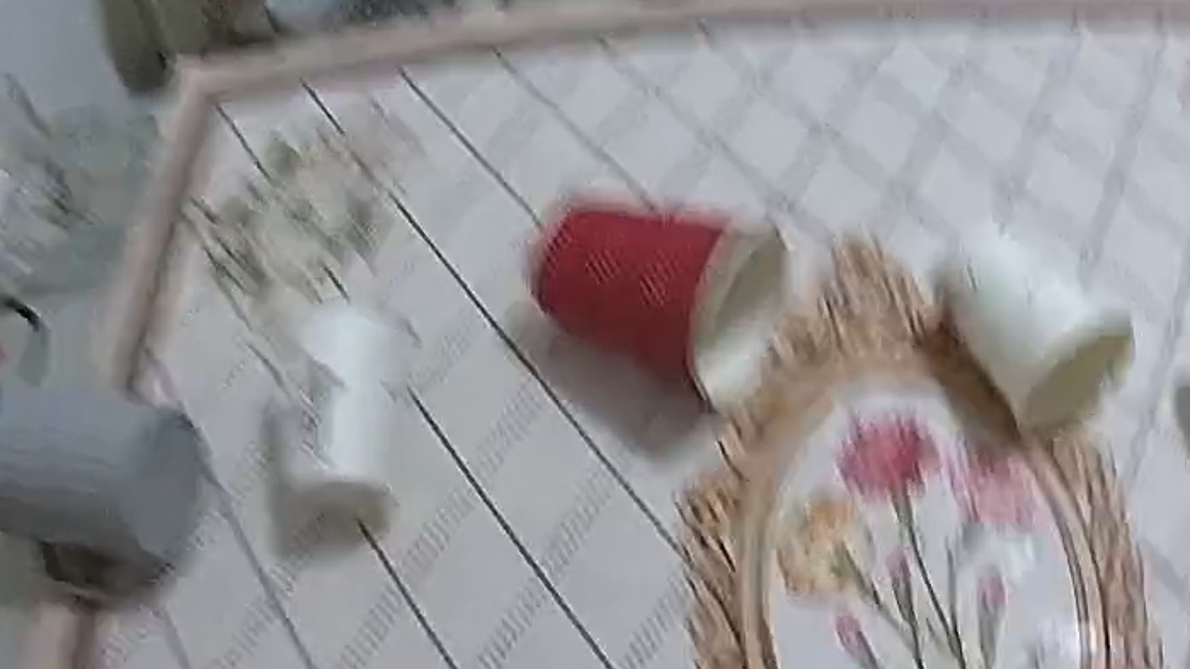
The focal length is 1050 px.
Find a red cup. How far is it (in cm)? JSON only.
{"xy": [683, 295], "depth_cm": 46.9}
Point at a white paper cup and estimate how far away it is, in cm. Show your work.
Position in the image: (351, 349)
Edge pixels: (329, 513), (354, 305)
Size in the image = √((354 − 329)² + (513 − 305)²) = 209 px
Actual size ≈ 10.2 cm
Depth = focal length × actual size / size in the image = 1050 × 10.2 / 209 = 51.2 cm
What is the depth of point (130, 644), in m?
0.49
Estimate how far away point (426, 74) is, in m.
0.68
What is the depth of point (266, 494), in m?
0.53
